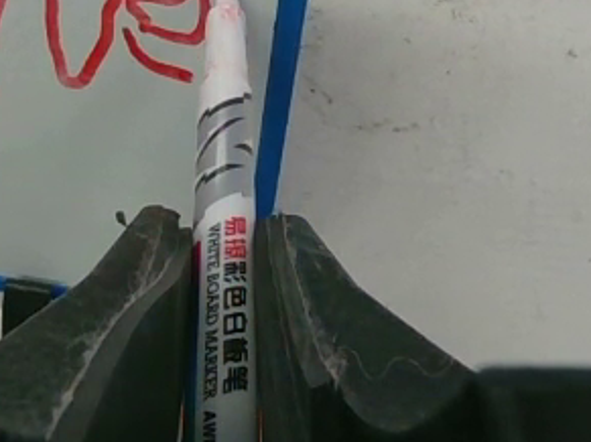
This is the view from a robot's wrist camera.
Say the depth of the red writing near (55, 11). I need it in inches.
I'd estimate 7.5 inches.
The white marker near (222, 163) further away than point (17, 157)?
No.
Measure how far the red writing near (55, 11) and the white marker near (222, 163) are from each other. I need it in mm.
About 73 millimeters apart.
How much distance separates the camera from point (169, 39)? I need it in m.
Somewhere near 0.194 meters.
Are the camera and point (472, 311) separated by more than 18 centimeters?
Yes.
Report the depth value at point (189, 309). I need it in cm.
That's 12.4 centimeters.
